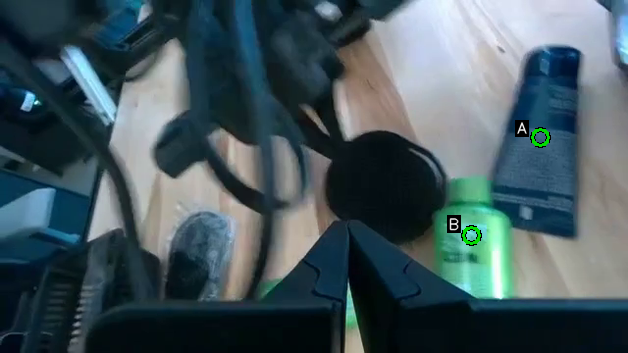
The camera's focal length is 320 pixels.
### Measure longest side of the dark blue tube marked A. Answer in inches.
4.2 inches.

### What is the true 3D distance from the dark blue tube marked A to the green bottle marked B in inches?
roughly 2.7 inches

